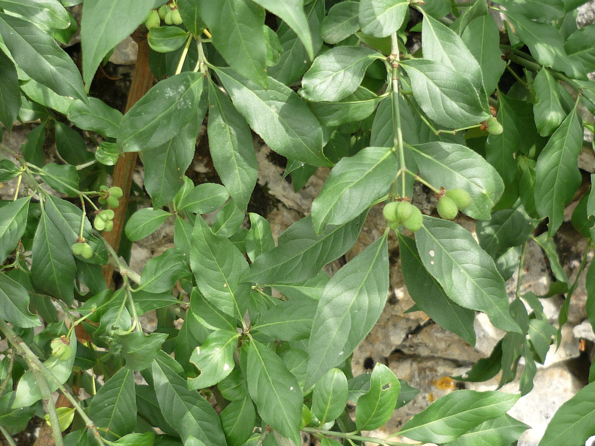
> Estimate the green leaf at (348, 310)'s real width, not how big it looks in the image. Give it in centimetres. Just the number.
3.0
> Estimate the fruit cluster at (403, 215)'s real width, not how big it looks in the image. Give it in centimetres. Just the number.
2.0
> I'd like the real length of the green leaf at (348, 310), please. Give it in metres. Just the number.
0.090
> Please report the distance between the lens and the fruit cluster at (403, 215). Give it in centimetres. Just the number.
33.9
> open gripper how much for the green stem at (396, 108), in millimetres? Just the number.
3
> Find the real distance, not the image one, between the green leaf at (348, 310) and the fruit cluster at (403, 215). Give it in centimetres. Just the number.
5.5
